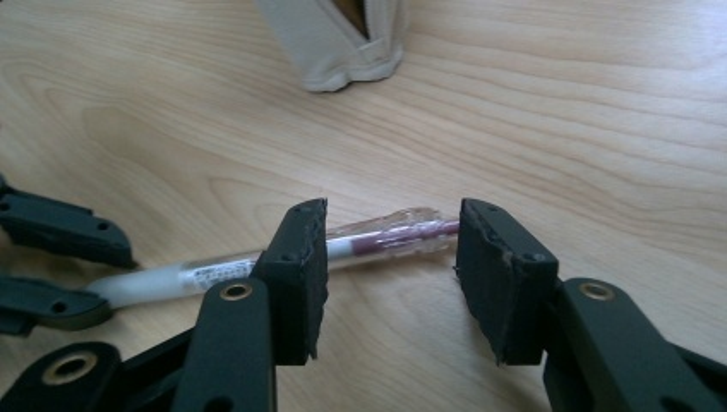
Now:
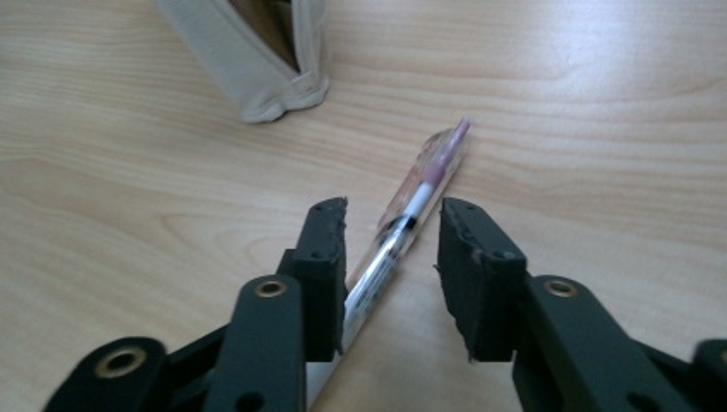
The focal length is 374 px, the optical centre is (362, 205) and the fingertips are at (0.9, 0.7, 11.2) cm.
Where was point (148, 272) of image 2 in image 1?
[186, 232]
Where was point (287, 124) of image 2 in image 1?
[349, 96]
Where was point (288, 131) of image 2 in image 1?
[349, 104]
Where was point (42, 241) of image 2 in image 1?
[105, 186]
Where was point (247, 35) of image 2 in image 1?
out of view
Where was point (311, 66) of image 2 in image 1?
[382, 33]
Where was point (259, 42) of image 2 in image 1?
[328, 2]
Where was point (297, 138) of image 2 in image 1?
[357, 112]
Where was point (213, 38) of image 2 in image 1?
out of view
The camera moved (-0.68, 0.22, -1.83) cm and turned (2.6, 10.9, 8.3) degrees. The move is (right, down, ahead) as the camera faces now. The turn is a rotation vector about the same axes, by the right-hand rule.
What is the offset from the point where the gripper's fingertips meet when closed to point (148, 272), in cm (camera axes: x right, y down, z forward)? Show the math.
Match in image 1: (186, 232)
Lens distortion: small
Corrected for the turn = (186, 232) rotated by (-2.6, -10.9, -8.3) degrees = (96, 287)
Parallax in x = 96 - 148 = -52 px
Pixels from centre = 96 - 362 = -266 px
Depth = (focal length * move right - pixels from centre * move ahead) / parallax = (374 * (-0.68) - (-266) * (-1.83)) / (-52) = (-254.32 - 486.78) / (-52) = -741.1 / (-52) = 14.3 cm
Right of the camera = (x - centre x) * depth / focal length = (148 - 362) * 14.3 / 374 = -8.2 cm
Down from the camera = (y - centre y) * depth / focal length = (272 - 205) * 14.3 / 374 = 2.6 cm
From the fingertips = (right, down, depth) - fingertips = (-8.2, 2.6, 14.3) - (0.9, 0.7, 11.2) = (-9.1, 1.9, 3.1) cm
Between the fingers? no
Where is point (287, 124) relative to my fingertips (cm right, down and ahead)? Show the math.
Match in image 1: (349, 96)
Lens distortion: small
Corrected for the turn = (349, 96) rotated by (-2.6, -10.9, -8.3) degrees = (262, 120)
Parallax in x = 262 - 287 = -25 px
Pixels from centre = 262 - 362 = -100 px
Depth = (focal length * move right - pixels from centre * move ahead) / parallax = (374 * (-0.68) - (-100) * (-1.83)) / (-25) = (-254.32 - 183) / (-25) = -437.32 / (-25) = 17.5 cm
Right of the camera = (x - centre x) * depth / focal length = (287 - 362) * 17.5 / 374 = -3.5 cm
Down from the camera = (y - centre y) * depth / focal length = (124 - 205) * 17.5 / 374 = -3.8 cm
From the fingertips = (right, down, depth) - fingertips = (-3.5, -3.8, 17.5) - (0.9, 0.7, 11.2) = (-4.4, -4.5, 6.3) cm
Between the fingers? no
